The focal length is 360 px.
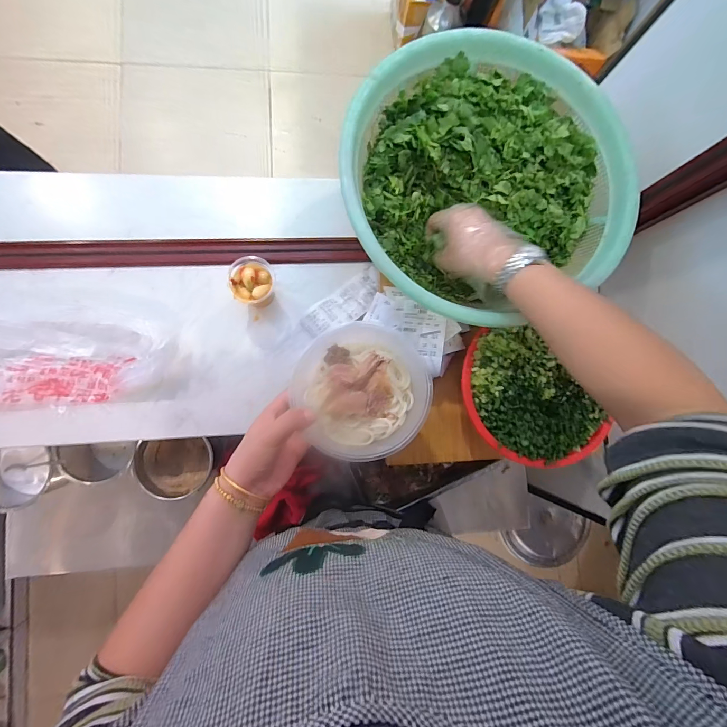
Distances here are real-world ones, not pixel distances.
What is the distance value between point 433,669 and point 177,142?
5.465 ft

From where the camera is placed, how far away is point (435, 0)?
3.652 feet

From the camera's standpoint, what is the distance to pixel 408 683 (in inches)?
7.67

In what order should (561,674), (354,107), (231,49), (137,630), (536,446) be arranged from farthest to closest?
(231,49), (536,446), (354,107), (137,630), (561,674)

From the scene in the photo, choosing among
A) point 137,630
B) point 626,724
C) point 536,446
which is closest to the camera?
point 626,724

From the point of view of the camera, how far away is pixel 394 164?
456 mm

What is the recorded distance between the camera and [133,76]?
51.25 inches

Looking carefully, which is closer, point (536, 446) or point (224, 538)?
point (224, 538)

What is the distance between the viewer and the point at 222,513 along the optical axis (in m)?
0.350

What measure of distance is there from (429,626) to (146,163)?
1602 mm

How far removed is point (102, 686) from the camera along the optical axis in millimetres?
290

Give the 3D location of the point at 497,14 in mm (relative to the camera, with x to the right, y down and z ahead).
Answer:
(424, -1106, 1132)

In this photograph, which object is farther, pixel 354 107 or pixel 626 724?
pixel 354 107

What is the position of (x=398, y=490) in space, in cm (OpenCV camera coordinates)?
(6.2, 22.2, 62.8)

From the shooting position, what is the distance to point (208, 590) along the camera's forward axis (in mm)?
335

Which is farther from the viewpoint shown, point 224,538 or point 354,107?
point 354,107

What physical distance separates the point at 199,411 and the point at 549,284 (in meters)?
0.470

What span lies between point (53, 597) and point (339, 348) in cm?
146.7

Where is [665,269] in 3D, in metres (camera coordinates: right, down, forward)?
(0.399, -0.124, 0.473)

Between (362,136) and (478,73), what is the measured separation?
17.9cm

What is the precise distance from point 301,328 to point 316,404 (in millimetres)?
180

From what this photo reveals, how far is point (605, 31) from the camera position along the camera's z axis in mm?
923

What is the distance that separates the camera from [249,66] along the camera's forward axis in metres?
1.350
